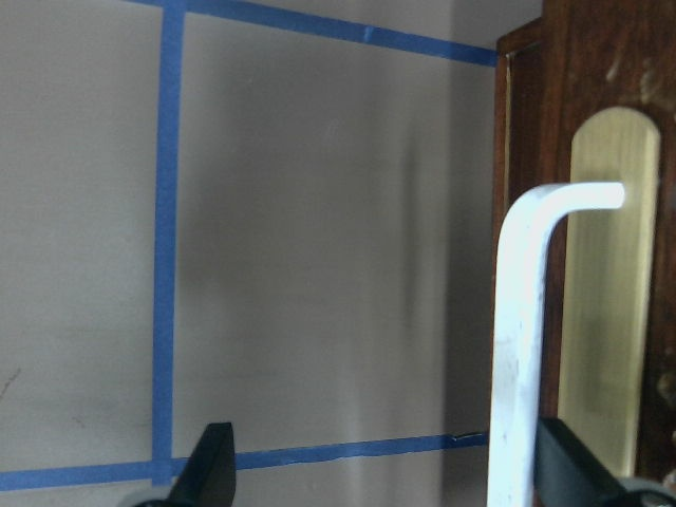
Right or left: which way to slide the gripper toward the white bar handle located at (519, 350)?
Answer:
right
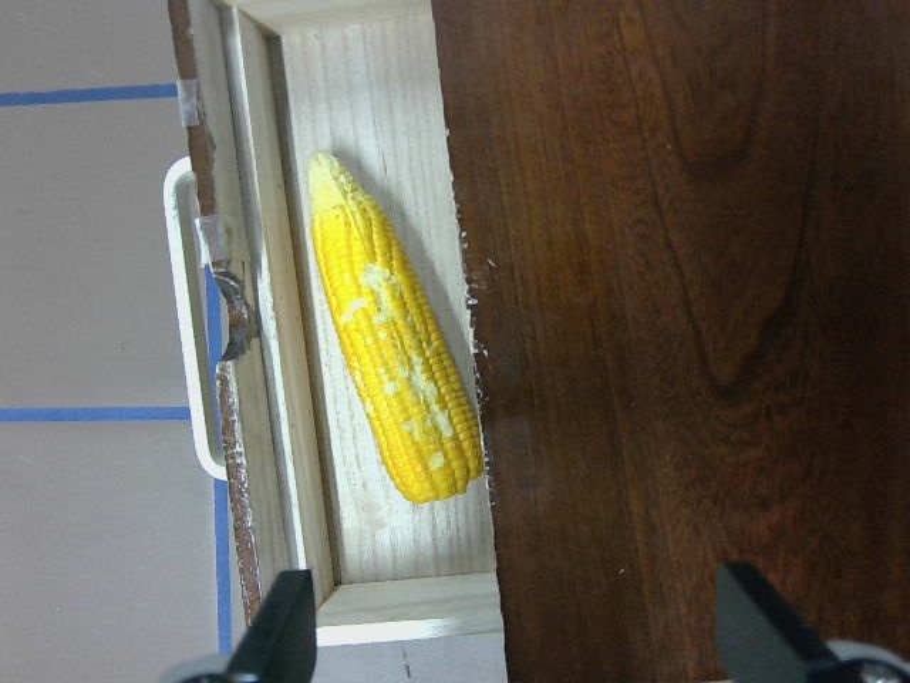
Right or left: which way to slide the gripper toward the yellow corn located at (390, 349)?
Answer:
left
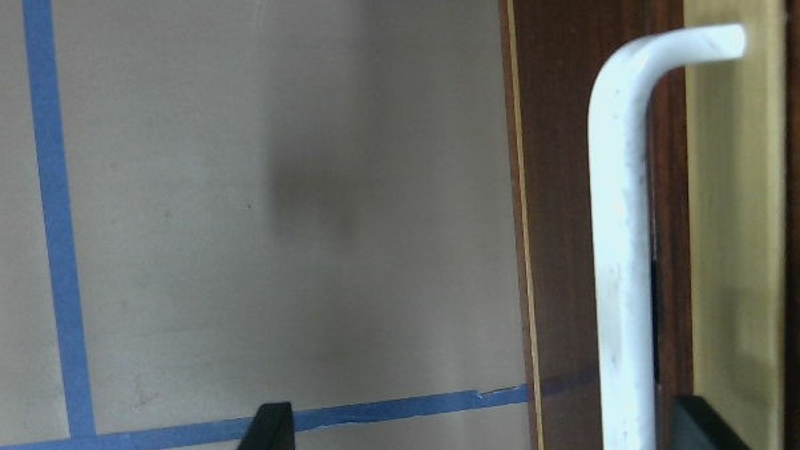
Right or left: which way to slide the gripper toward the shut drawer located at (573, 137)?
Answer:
right
